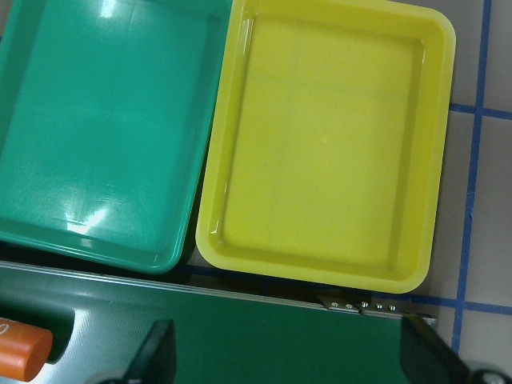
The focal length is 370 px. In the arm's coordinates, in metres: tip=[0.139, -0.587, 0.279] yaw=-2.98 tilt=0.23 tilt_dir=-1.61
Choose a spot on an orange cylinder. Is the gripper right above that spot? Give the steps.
Orange cylinder: at (26, 344)
Going straight down, the gripper lands at: (259, 271)
Offset right in the image ~ -0.218 m
Offset up in the image ~ -0.056 m
Image right, in the arm's axes = (cos(yaw), sin(yaw)) = (cos(-2.98), sin(-2.98)) = (-0.987, -0.161)
Image up, in the arm's axes = (-sin(yaw), cos(yaw)) = (0.161, -0.987)
Move = offset right * image right + offset up * image up = -0.218 * (-0.987, -0.161) + (-0.056) * (0.161, -0.987) = (0.206, 0.090) m
Goal = tip + move = (0.139, -0.587) + (0.206, 0.090) = (0.345, -0.497) m
Distance to move = sqrt(0.206**2 + 0.090**2) = 0.225 m
Lined up (within 0.02 m)? 0.225 >= 0.02, so no
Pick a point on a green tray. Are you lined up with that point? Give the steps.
Green tray: at (109, 82)
Going straight down, the gripper lands at: (259, 271)
Offset right in the image ~ -0.173 m
Offset up in the image ~ 0.225 m
Image right, in the arm's axes = (cos(yaw), sin(yaw)) = (cos(-2.98), sin(-2.98)) = (-0.987, -0.161)
Image up, in the arm's axes = (-sin(yaw), cos(yaw)) = (0.161, -0.987)
Move = offset right * image right + offset up * image up = -0.173 * (-0.987, -0.161) + 0.225 * (0.161, -0.987) = (0.207, -0.194) m
Goal = tip + move = (0.139, -0.587) + (0.207, -0.194) = (0.346, -0.781) m
Distance to move = sqrt(0.207**2 + (-0.194)**2) = 0.284 m
Lined up (within 0.02 m)? 0.284 >= 0.02, so no
